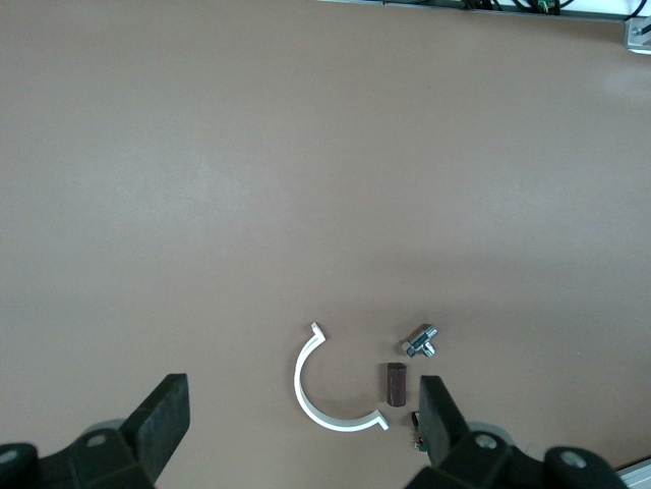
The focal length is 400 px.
Q: How far apart are the spot at (403, 50) and the little brown block at (395, 383) in real space, point to point in cm? Leave out the unit.
A: 50.7
Q: Tell me the distance from the viewpoint to the spot at (248, 406). I need it in cm. Leave out the unit.
A: 62.1
Q: Let me know the depth of the spot at (479, 289). I need it in cm. Leave out the unit.
A: 62.4
Q: What's the camera depth reading for the little brown block at (395, 383) in cm? Leave out the unit.
A: 60.5
Q: depth from camera for the spot at (403, 50)
I need it in cm. Leave out the unit.
A: 59.2
Q: How far does the spot at (247, 123) lie from the point of view of this shot in cm? Leave out the unit.
A: 59.0
